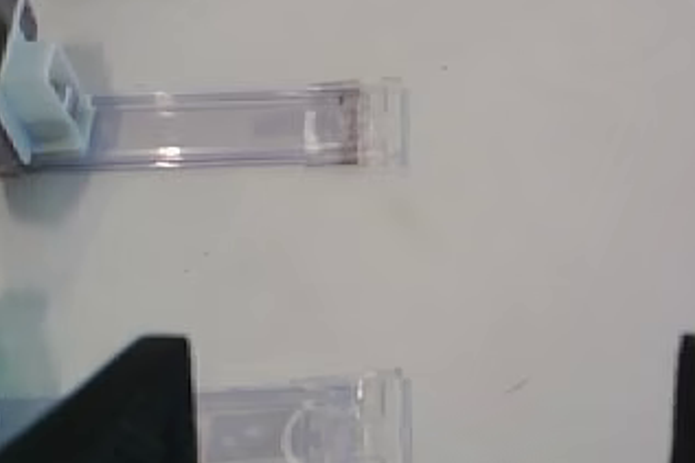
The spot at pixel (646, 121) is 0.0 centimetres above the table.
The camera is 31.3 centimetres above the table.
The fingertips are 20.0 centimetres off the table.
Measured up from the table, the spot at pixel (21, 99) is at 3.7 centimetres.
